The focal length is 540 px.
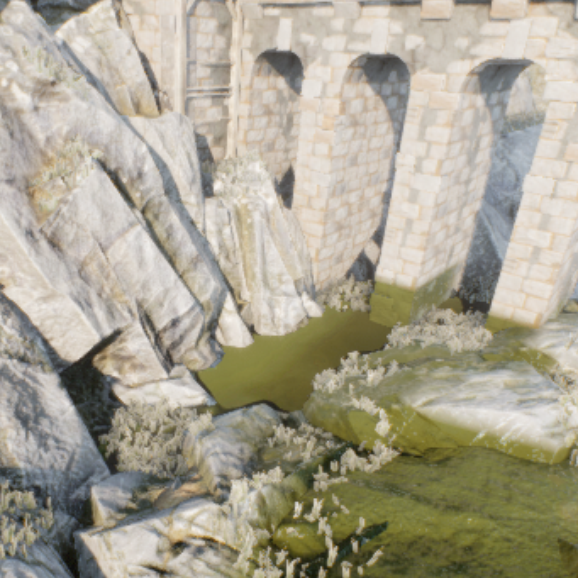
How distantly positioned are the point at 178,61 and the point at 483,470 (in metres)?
11.9

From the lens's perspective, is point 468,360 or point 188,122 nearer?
point 468,360

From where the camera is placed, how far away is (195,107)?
15388mm

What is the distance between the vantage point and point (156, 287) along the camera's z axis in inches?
457

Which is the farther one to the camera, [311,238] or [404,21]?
[311,238]

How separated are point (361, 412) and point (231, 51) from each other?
36.9 feet

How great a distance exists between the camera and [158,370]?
38.0 ft

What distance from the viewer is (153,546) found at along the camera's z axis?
725 centimetres

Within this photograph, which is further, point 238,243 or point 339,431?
point 238,243

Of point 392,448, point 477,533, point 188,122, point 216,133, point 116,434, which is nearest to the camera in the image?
point 477,533

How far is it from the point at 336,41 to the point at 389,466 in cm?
1056

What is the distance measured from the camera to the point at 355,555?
25.0 feet

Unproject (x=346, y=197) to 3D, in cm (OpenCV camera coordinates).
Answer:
(158, -267, 1671)

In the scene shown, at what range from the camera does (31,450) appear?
8.44 meters

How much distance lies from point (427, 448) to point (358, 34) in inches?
394

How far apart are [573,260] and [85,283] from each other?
11.7 metres

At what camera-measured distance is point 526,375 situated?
11.3 m

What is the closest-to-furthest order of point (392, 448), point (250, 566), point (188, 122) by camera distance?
1. point (250, 566)
2. point (392, 448)
3. point (188, 122)

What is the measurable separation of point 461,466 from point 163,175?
9246 millimetres

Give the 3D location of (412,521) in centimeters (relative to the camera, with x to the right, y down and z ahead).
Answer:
(175, 341, 805)

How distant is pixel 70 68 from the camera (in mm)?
11097

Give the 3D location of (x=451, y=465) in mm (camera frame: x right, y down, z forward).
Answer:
(2547, 2867, 9025)

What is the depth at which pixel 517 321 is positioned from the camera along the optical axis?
13.7 m
